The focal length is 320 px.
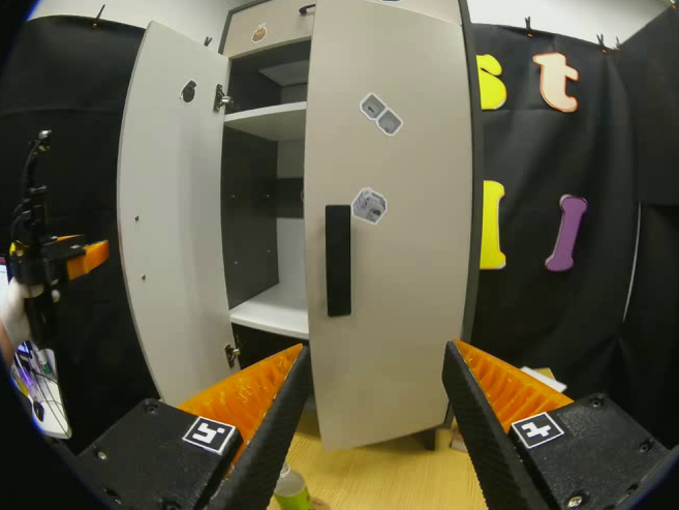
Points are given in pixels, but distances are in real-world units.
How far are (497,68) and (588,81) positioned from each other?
396 mm

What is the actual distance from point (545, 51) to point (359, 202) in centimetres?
108.5

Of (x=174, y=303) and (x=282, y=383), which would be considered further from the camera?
(x=174, y=303)

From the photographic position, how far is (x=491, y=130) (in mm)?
831

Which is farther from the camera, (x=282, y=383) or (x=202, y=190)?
(x=202, y=190)

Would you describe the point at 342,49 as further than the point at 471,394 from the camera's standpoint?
Yes

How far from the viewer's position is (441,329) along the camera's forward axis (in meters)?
0.482

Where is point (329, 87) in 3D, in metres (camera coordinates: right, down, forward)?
(-0.019, -0.253, 0.362)

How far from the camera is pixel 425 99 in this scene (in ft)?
1.314

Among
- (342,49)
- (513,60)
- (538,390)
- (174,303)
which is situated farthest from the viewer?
(513,60)

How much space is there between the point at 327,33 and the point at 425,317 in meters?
0.520

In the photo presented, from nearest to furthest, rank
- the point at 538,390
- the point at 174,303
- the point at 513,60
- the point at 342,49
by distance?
the point at 538,390 < the point at 342,49 < the point at 174,303 < the point at 513,60

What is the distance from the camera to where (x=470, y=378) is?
0.350 feet

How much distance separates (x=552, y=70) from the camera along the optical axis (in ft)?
2.303

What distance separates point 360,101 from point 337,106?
34mm

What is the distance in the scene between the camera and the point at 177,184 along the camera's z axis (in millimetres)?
491

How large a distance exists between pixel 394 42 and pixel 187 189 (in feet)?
1.503

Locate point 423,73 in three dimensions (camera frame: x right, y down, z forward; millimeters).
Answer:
(122, -314, 389)

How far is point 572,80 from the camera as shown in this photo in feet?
2.244

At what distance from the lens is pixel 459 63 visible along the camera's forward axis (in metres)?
0.386

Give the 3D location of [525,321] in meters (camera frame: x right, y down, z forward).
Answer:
(0.634, 0.270, 0.916)

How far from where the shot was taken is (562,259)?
84.2 centimetres

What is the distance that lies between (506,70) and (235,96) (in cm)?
88.0
